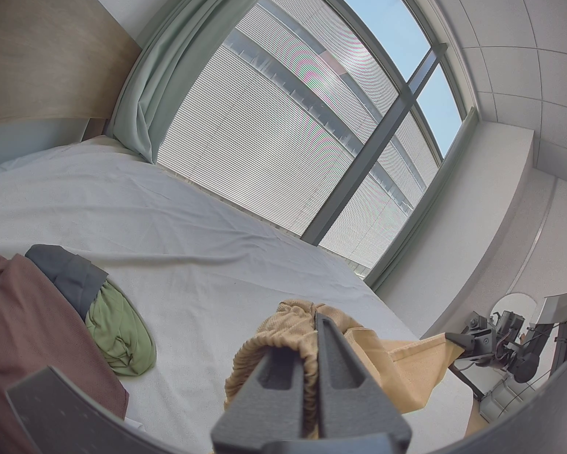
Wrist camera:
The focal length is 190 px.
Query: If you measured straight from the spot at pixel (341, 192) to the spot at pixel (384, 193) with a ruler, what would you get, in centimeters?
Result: 50.5 cm.
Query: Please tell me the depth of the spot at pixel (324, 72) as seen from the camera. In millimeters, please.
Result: 1044 mm.
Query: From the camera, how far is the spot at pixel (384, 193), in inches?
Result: 63.8 in.
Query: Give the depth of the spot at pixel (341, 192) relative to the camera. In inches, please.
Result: 58.6 in.
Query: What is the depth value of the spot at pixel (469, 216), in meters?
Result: 1.418 m.
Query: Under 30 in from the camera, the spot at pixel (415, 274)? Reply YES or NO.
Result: NO.
